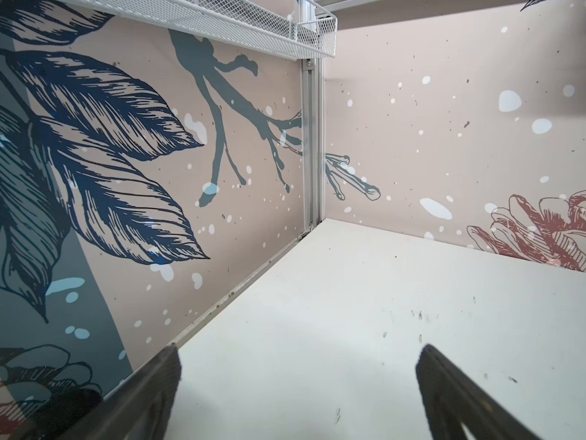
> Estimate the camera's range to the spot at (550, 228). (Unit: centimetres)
42.2 cm.
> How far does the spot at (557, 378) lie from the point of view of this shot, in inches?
9.6 in.
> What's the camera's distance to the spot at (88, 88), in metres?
0.238 m.
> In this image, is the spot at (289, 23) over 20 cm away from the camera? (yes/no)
Yes.
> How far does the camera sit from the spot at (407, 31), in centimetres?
43.8 cm.
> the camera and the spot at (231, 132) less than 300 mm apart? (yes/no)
No.
